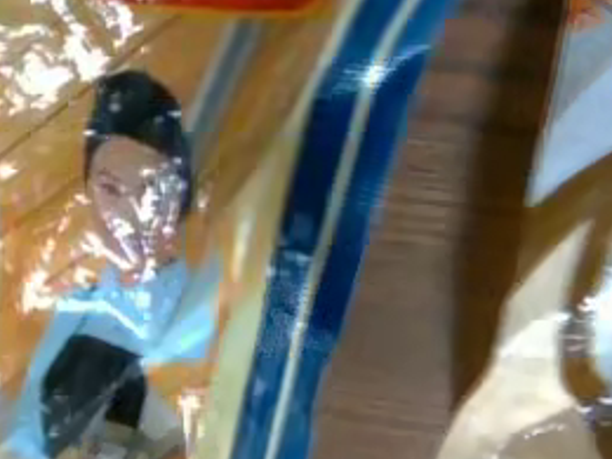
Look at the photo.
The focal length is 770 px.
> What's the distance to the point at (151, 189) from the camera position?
~3.8 inches.
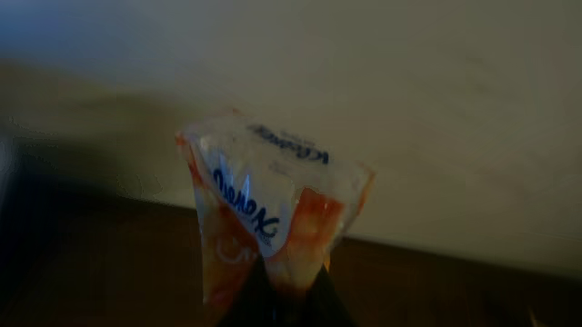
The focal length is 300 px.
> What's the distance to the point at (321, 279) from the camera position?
~3.0 inches.
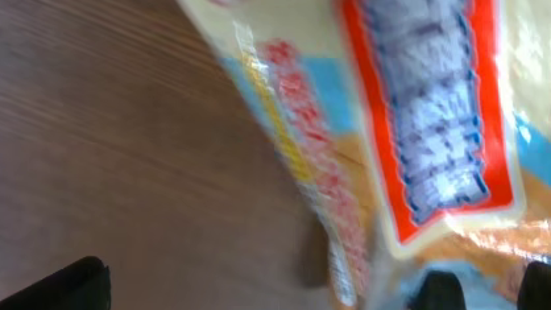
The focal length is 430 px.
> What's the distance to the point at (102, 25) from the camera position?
~5.9 inches.
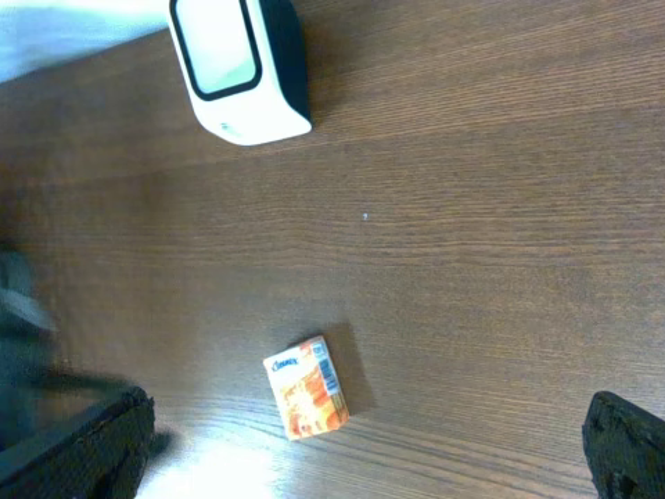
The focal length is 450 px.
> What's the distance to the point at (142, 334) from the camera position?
~20.6 inches.
